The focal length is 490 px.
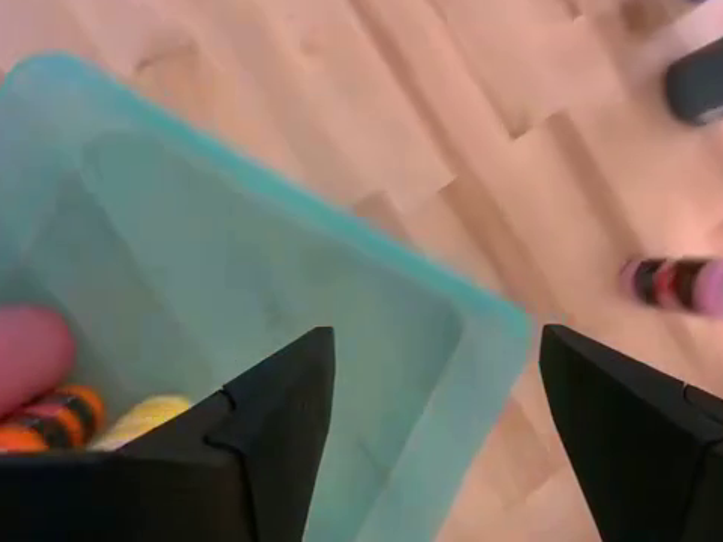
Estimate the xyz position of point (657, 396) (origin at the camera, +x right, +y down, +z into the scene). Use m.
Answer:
(0.043, 0.018, 0.068)

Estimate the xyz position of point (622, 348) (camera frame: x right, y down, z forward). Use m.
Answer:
(0.175, 0.052, 0.315)

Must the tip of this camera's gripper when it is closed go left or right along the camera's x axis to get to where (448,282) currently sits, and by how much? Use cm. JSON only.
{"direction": "right", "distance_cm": 3.4}

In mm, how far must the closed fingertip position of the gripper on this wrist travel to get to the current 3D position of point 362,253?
186

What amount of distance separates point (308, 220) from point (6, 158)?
0.510 feet

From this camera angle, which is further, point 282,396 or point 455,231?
point 455,231

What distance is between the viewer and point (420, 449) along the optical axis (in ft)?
0.982

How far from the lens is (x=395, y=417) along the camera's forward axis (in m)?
0.297

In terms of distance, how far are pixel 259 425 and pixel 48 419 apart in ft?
0.675

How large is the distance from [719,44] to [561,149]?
0.109 metres

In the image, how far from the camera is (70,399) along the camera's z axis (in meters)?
0.250

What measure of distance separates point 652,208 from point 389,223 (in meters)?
0.181

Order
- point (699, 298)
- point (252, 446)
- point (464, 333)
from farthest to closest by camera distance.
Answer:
point (464, 333)
point (699, 298)
point (252, 446)

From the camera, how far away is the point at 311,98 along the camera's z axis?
0.930 ft

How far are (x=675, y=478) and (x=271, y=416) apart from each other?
0.054m

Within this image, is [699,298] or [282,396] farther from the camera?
[699,298]

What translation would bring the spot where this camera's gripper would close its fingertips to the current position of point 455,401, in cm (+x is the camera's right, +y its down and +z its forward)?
(3.9, 6.3, 19.3)

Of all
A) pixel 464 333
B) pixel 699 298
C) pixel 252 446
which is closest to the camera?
pixel 252 446

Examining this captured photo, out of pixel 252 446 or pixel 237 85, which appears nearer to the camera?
pixel 252 446

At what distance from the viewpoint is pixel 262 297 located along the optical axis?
11.19 inches

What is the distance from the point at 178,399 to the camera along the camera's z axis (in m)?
0.279

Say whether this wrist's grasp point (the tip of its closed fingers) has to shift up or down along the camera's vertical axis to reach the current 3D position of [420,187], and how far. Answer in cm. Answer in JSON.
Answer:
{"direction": "up", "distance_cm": 6.8}

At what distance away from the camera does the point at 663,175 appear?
31.4 cm

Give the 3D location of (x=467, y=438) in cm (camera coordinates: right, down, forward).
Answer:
(6.7, 10.5, 30.3)

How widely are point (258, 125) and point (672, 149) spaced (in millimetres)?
271

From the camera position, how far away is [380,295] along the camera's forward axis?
0.293 metres

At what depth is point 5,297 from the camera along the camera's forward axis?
26.7cm
